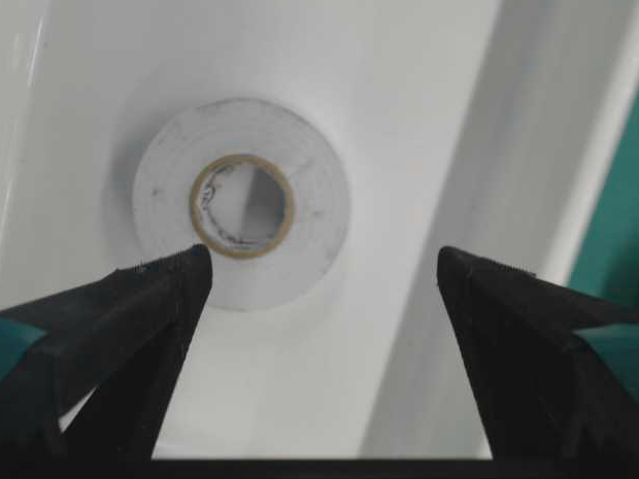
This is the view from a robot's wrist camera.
1. Less than 10 cm between the lens and the surface at (x=18, y=203)?
nope
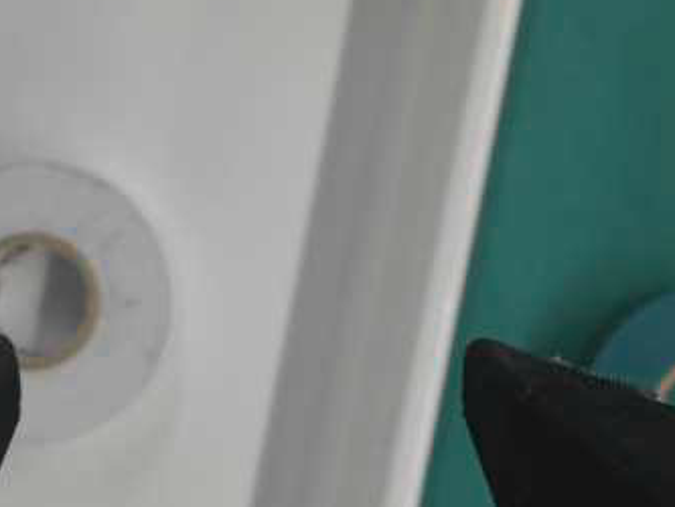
2. Less than 20 cm between the lens and the surface at (x=296, y=495)?
nope
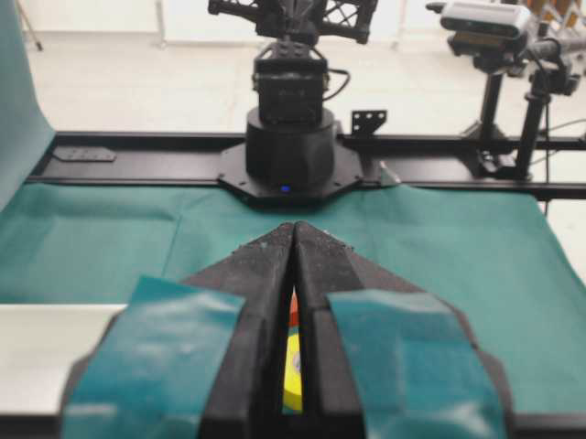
3. Less than 200 cm between the lens and the surface at (x=365, y=73)?
nope
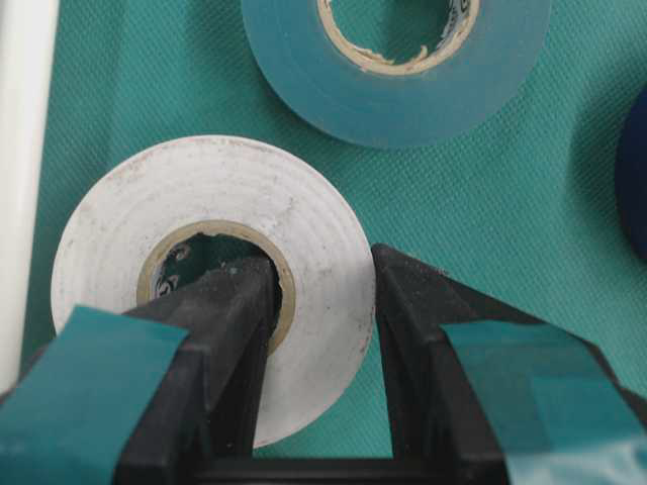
4. Less than 9 cm between the lens and the surface at (x=341, y=346)?
nope
